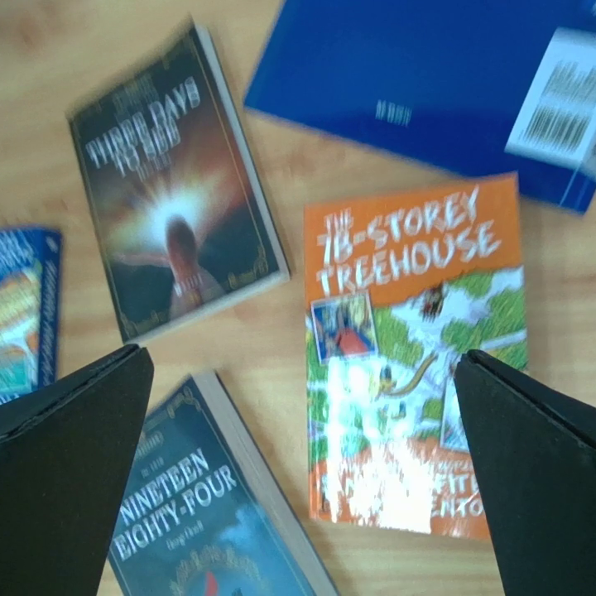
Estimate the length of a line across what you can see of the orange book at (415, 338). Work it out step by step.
Real size: about 19.4 cm
Edge pixels: (411, 191), (421, 531)
Apparent size = sqrt((421 - 411)^2 + (531 - 191)^2) = 340 px
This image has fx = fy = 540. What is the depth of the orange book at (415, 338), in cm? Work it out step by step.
Depth = focal length * real size / apparent size = 540 * 19.4 / 340 = 30.8 cm
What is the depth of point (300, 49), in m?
0.378
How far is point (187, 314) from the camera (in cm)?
38.3
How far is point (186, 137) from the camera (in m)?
0.395
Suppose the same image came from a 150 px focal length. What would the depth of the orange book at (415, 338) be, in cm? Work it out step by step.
Depth = focal length * real size / apparent size = 150 * 19.4 / 340 = 8.6 cm
